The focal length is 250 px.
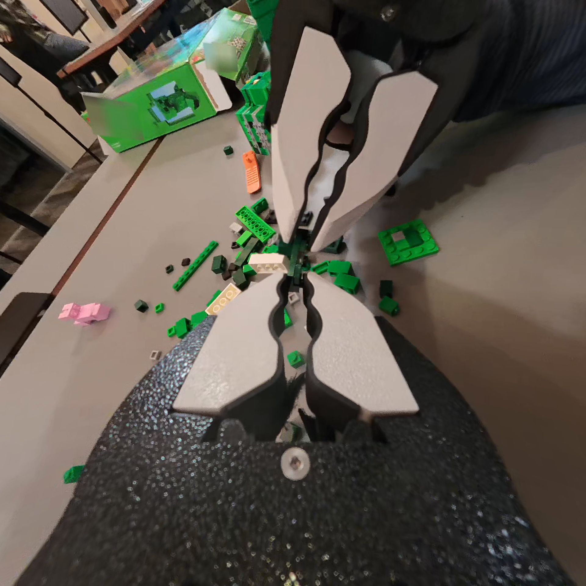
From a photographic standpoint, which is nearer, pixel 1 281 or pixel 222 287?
pixel 222 287

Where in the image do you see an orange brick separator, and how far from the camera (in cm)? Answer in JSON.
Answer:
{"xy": [252, 172], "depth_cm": 29.2}

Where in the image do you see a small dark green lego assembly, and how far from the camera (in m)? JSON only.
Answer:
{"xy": [296, 258], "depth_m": 0.127}

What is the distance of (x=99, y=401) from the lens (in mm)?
216

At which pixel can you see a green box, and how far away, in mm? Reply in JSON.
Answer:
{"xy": [152, 107], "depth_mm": 430}

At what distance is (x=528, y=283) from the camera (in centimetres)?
14.2

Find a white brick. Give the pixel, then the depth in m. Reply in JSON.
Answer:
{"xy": [268, 263], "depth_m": 0.201}

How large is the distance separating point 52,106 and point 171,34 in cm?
191.9

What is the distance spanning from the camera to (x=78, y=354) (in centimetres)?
25.7

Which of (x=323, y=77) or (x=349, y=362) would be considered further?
(x=323, y=77)

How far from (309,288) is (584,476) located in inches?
5.43

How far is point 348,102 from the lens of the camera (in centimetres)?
11.7

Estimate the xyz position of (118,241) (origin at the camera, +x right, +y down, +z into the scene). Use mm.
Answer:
(-242, -71, 342)

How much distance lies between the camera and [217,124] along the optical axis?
1.355 feet

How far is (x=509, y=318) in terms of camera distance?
137 millimetres

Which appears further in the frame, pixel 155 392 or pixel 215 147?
pixel 215 147

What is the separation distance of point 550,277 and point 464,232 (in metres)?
0.053

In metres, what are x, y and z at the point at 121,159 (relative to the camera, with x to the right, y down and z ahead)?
(-0.350, -0.273, 0.501)

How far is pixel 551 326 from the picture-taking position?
5.07 inches

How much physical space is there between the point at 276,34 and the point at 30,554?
0.349m

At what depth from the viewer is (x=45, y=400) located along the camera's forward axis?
0.240 metres

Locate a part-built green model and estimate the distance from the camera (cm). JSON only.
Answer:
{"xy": [253, 120], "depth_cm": 27.4}

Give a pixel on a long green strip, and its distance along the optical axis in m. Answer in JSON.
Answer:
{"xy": [195, 266], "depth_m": 0.252}
